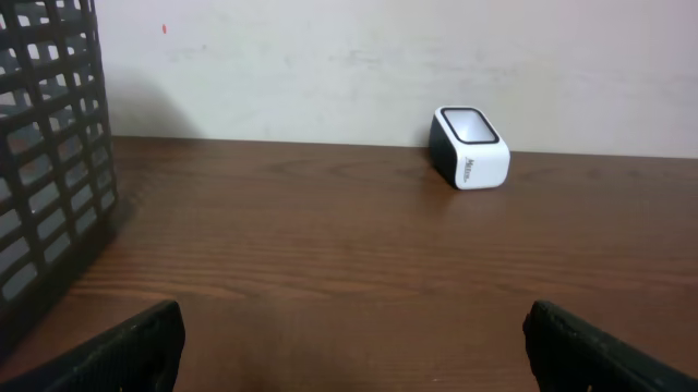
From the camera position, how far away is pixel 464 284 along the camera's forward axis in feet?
1.159

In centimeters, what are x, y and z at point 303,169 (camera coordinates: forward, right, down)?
(53.1, -7.1, -4.1)

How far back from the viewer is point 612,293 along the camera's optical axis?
36.1 cm

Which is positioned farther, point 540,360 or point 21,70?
point 21,70

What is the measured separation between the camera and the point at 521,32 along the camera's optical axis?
0.537 meters

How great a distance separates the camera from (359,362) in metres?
0.270

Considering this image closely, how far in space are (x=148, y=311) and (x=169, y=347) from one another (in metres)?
0.013

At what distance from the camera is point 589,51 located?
56.1 centimetres

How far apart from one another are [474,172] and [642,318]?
254mm

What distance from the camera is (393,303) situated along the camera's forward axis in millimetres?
323

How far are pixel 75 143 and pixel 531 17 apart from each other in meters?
0.593

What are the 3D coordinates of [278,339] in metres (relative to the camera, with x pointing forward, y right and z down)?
(0.280, -0.058, 0.113)

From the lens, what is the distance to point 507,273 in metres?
0.372

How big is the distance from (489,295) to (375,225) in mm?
146

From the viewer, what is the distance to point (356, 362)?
0.886ft

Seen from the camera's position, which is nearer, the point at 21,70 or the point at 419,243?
the point at 21,70

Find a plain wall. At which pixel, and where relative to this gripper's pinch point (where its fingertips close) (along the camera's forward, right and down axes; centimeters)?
(328,54), offset (43.6, -3.3, -24.7)

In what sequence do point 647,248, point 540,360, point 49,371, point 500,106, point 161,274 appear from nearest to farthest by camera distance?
point 49,371 → point 540,360 → point 161,274 → point 647,248 → point 500,106
